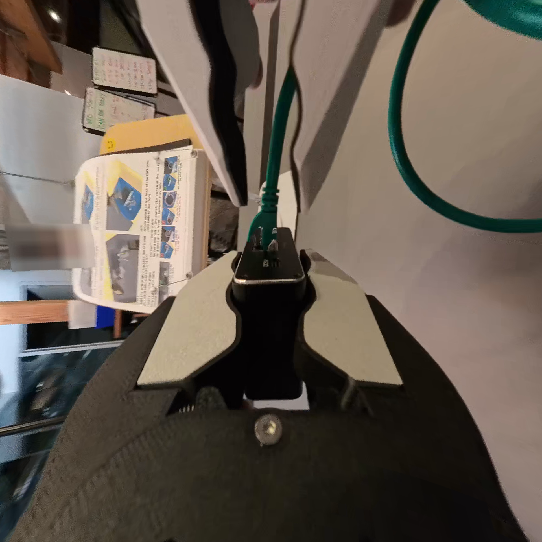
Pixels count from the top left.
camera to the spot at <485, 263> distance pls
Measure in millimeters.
roughly 180 millimeters
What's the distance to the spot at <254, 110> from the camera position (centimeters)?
roughly 59.7 centimeters
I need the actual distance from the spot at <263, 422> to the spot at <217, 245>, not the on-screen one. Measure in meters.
roughly 3.399 meters
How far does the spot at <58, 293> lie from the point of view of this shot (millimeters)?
roughly 3390 millimeters
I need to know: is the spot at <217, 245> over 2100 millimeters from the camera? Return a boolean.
true
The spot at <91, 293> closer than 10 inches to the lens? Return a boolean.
false
